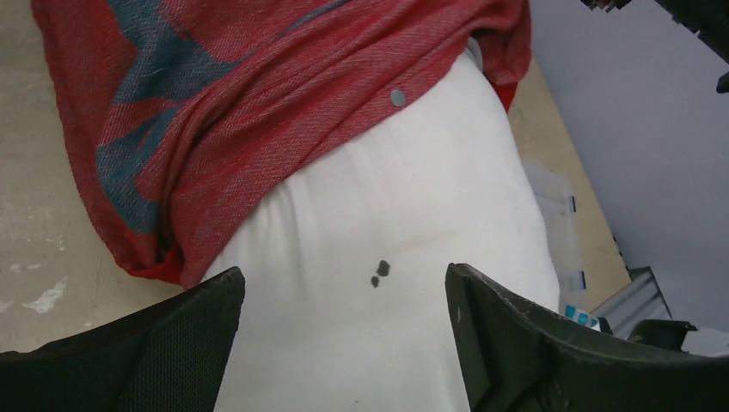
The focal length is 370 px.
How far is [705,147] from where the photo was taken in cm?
57.8

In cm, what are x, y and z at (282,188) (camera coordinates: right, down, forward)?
(-5.0, -1.2, 21.2)

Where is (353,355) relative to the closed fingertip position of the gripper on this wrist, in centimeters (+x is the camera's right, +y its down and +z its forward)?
(-0.2, 6.1, 6.5)

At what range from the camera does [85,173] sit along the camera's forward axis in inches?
11.31

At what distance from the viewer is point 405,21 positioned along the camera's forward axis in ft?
0.81

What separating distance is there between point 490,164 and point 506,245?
0.06 m

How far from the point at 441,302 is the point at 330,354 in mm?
74

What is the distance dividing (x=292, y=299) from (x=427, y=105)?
15.8cm

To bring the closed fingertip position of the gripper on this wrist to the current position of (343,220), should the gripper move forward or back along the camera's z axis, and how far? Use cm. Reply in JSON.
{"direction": "forward", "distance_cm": 7.2}

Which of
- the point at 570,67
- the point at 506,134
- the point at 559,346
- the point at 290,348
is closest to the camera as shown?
the point at 559,346

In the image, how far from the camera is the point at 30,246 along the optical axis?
284 mm

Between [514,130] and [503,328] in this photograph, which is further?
[514,130]

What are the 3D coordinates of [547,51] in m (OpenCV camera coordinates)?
(0.360, -0.323, 0.746)

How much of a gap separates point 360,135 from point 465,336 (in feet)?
0.48

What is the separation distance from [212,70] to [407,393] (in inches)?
8.44

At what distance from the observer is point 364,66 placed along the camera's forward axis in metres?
0.23

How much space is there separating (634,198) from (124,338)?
2.657ft

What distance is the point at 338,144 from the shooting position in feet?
0.73

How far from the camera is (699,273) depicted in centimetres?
62.5

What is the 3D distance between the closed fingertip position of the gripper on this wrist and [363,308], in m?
0.08

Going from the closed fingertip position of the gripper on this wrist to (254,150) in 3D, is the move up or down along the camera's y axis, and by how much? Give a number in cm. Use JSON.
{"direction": "up", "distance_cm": 5.6}

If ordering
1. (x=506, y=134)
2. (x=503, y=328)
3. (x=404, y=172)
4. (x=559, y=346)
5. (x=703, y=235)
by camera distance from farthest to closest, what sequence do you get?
1. (x=703, y=235)
2. (x=506, y=134)
3. (x=404, y=172)
4. (x=503, y=328)
5. (x=559, y=346)

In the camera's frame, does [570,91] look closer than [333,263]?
No

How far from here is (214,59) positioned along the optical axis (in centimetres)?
19.9

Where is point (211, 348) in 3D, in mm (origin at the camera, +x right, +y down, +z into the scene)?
(-49, 43, 113)

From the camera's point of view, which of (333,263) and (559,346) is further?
(333,263)

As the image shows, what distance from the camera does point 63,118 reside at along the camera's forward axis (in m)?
0.31
